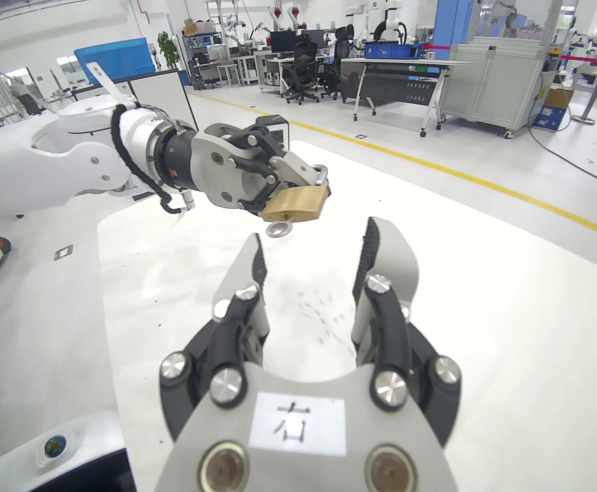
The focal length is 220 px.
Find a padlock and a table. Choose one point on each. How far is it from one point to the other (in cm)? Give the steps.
Padlock: at (294, 204), depth: about 16.6 cm
Table: at (467, 261), depth: about 32.8 cm
Gap across the image: about 25.3 cm
Depth gap = 32.8 - 16.6 = 16.2 cm
Distance = sqrt(gap across the image^2 + depth gap^2) = sqrt(25.3^2 + 16.2^2) = 30.0 cm
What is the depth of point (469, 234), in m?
0.368
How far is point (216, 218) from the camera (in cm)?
46.5
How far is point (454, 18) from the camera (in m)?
3.720
